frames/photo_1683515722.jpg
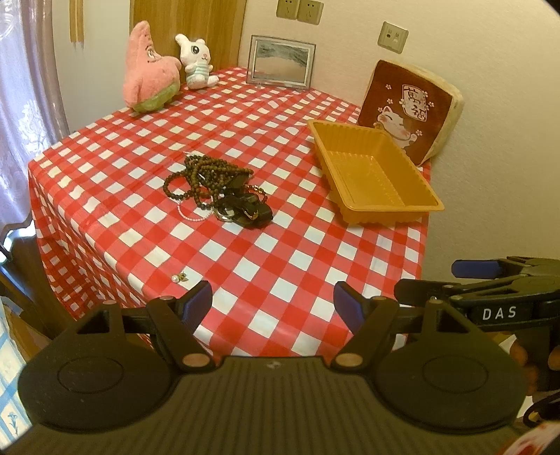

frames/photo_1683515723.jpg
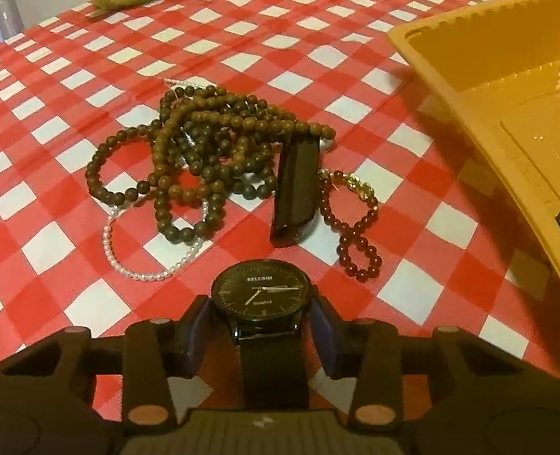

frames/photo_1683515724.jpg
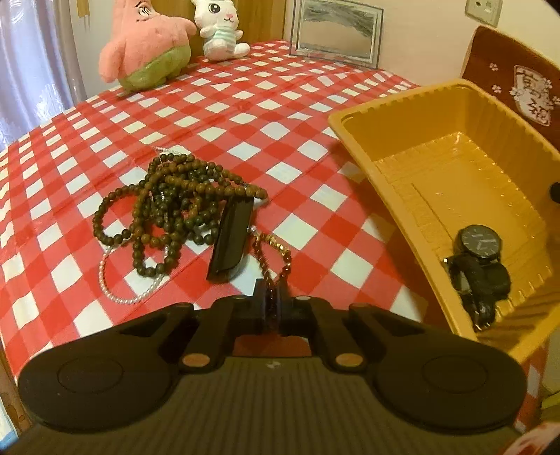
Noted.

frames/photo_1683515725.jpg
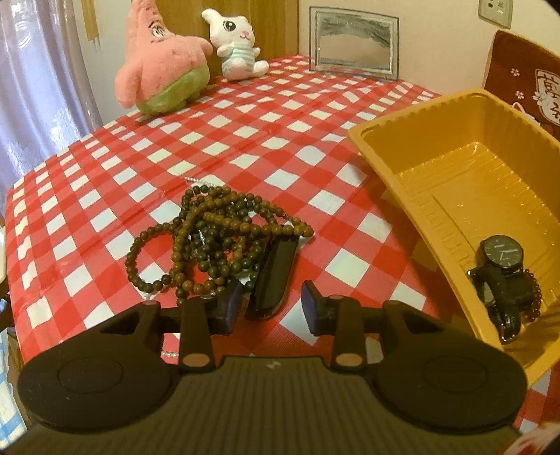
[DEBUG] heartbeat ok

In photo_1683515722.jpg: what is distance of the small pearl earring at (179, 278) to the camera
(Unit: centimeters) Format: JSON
{"value_cm": 30.6}
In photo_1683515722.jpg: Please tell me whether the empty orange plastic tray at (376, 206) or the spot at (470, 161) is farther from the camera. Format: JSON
{"value": "spot at (470, 161)"}
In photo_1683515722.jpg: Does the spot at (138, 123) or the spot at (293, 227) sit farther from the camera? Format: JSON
{"value": "spot at (138, 123)"}
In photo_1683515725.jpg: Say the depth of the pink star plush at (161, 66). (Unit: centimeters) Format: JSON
{"value_cm": 33.8}
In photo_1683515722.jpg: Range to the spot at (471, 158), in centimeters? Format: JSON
{"value_cm": 69.9}
